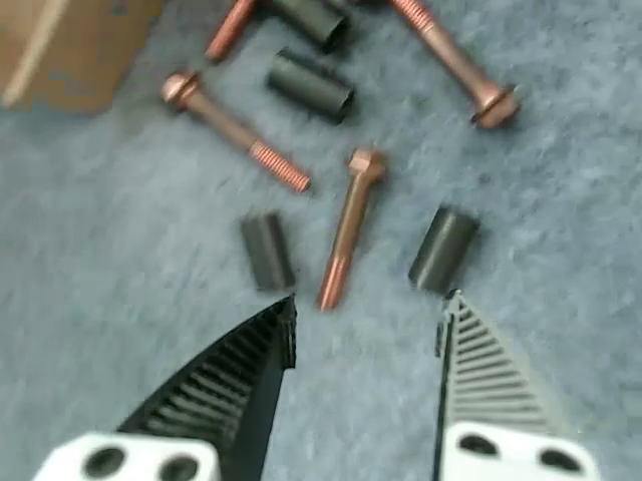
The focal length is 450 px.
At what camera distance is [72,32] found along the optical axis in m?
0.171

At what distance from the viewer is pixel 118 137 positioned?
220 millimetres

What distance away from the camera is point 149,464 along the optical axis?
71 mm

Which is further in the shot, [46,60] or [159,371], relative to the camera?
[159,371]

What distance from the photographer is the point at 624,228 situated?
0.180 meters

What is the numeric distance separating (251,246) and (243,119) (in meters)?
0.058

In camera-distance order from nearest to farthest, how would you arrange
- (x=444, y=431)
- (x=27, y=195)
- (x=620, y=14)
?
(x=444, y=431) < (x=620, y=14) < (x=27, y=195)

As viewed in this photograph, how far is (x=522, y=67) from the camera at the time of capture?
177 mm

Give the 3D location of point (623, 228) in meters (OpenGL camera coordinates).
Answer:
(0.121, 0.004, -0.180)

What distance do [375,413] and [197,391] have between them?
0.149m

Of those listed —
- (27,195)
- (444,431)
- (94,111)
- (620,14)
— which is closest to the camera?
(444,431)

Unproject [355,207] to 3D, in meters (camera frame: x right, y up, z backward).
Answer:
(0.015, 0.013, -0.192)

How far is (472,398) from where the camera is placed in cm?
8.6

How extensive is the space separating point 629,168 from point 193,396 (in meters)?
0.178

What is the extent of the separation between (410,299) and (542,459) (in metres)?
0.134

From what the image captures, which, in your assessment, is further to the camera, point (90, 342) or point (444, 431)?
point (90, 342)

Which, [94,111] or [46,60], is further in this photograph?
[94,111]

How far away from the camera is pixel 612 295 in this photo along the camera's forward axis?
186 millimetres

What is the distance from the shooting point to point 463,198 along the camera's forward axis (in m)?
0.191

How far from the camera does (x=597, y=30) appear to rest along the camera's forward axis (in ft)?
0.555

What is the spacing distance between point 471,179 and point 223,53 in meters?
0.120

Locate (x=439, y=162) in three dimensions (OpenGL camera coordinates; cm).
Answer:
(5.0, 3.2, -19.0)

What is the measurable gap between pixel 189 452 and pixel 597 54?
0.624 feet
